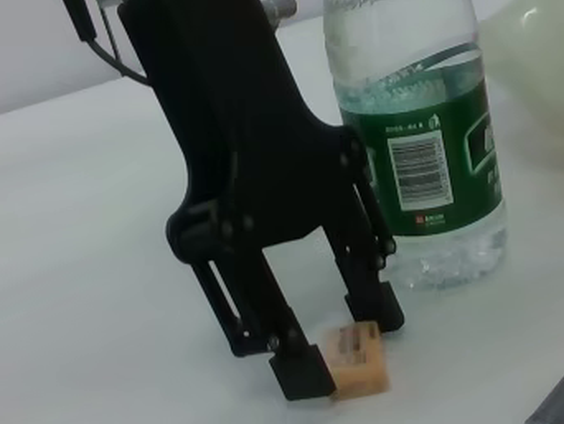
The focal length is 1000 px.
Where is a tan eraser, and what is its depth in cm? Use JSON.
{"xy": [360, 358], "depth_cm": 35.9}
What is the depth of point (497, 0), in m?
0.82
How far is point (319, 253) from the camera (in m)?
0.47
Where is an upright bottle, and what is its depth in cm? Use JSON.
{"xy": [418, 116], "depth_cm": 37.7}
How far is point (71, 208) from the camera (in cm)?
59.6
